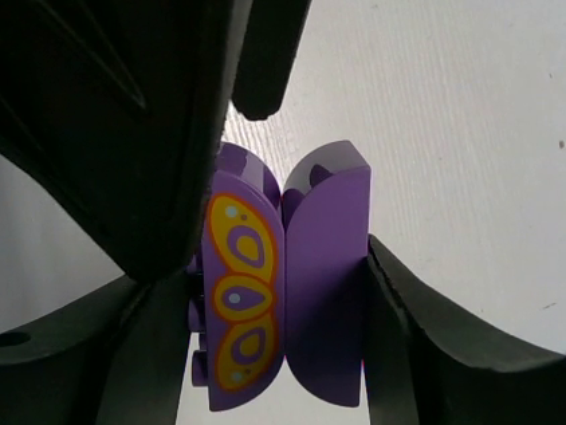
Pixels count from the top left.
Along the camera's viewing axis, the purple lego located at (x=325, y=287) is 12 cm out.
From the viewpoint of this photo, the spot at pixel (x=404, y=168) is 37 cm away.
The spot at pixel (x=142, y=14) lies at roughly 7 cm from the camera.
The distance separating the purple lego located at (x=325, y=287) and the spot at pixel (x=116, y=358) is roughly 6 cm.
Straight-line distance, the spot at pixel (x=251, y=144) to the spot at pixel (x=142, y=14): 27 cm.
